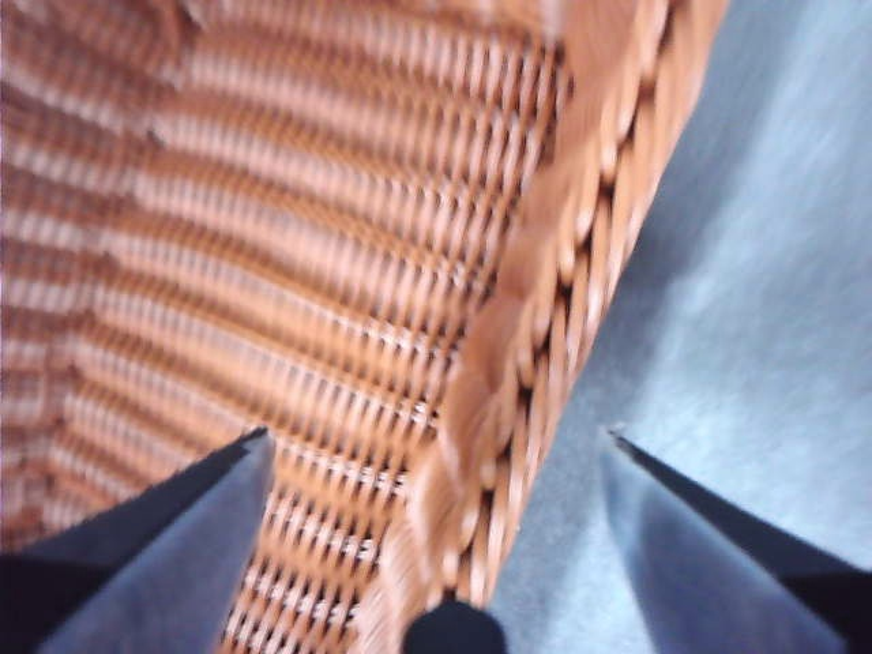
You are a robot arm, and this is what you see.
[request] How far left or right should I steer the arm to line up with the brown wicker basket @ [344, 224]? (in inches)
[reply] left 1.3 inches
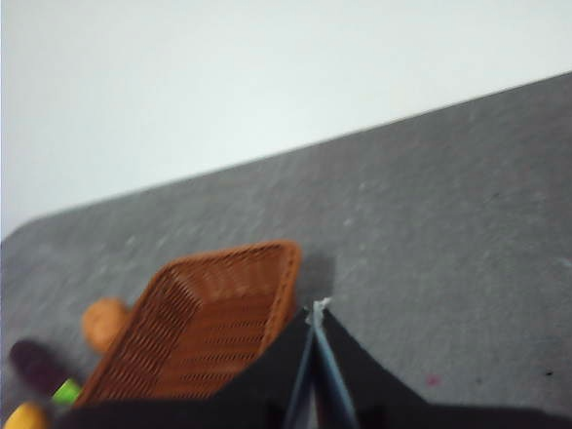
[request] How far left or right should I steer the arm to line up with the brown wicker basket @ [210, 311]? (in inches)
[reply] left 5.1 inches
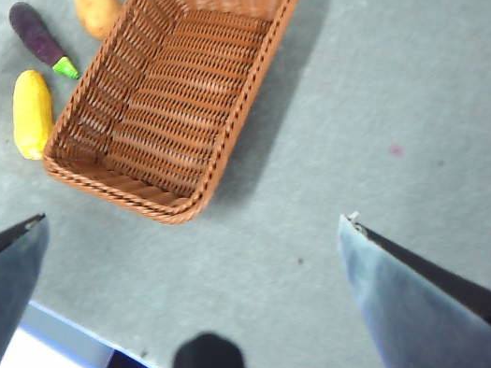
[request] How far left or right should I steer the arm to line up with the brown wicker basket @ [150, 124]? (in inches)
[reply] left 2.3 inches
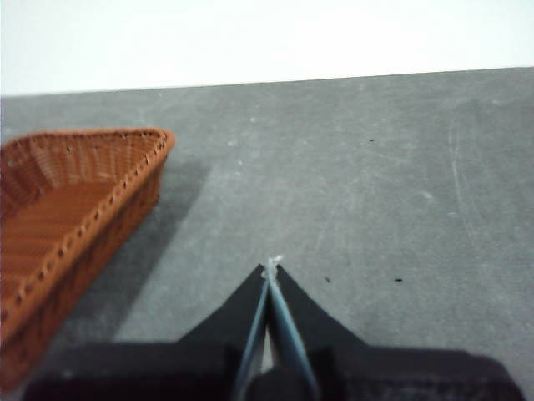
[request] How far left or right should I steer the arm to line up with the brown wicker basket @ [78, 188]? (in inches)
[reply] left 8.7 inches
